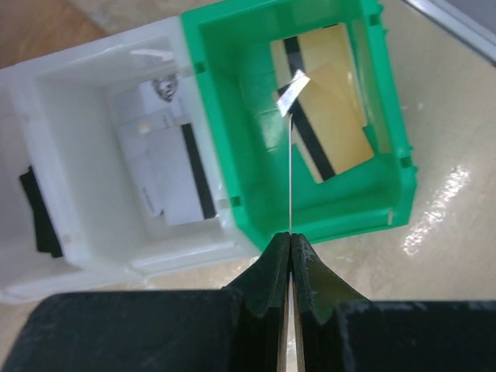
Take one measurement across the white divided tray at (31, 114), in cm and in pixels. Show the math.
Physical size: about 17.7 cm
Edge pixels: (38, 58), (106, 283)
Size in the image = sqrt((106 - 38)^2 + (283 - 58)^2) = 235 px
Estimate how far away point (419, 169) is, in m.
0.295
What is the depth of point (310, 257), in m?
0.109
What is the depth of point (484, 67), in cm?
27.9
